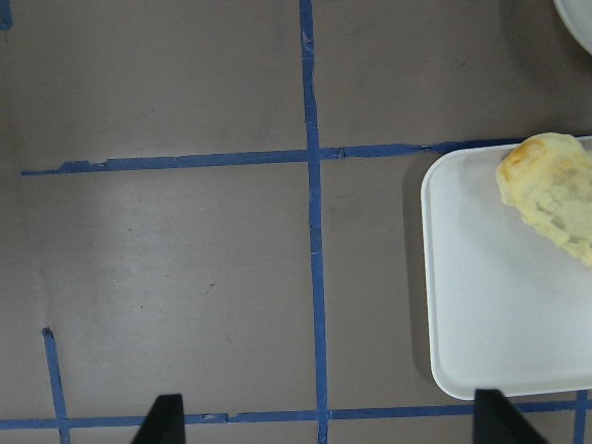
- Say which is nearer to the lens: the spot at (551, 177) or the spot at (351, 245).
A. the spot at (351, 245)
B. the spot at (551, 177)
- B
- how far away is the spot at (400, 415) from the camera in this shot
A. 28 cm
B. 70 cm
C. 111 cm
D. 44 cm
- D
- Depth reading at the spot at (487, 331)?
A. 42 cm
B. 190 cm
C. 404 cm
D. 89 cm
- A
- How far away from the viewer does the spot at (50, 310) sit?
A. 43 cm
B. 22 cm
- A
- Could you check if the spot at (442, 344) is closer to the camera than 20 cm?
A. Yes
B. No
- B
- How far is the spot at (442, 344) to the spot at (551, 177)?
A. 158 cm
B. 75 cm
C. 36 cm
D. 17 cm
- D
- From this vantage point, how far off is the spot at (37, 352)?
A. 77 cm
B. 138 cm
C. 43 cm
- C
